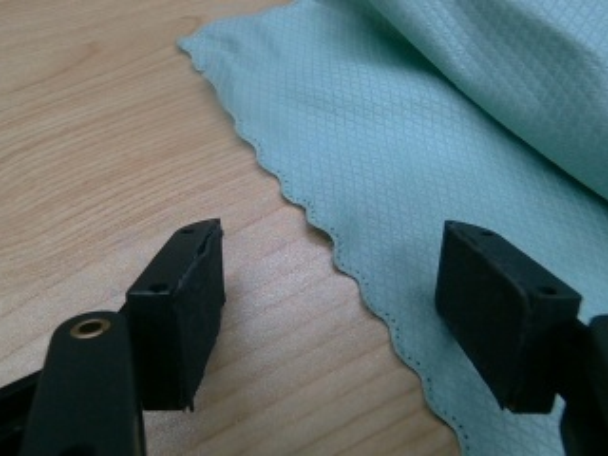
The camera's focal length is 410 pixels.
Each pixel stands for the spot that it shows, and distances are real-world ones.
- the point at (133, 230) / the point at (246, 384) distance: 2.2 inches
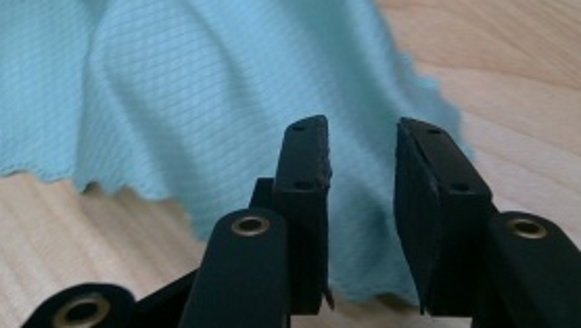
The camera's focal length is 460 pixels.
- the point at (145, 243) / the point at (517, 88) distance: 4.5 inches
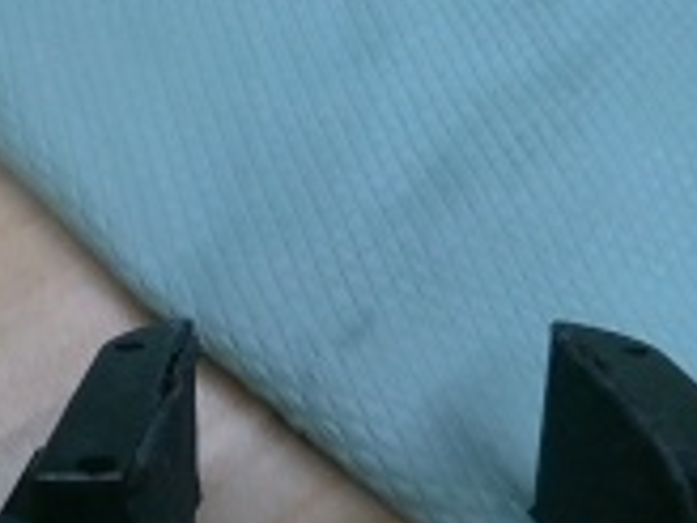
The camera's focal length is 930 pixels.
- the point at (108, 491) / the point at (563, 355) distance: 1.8 inches
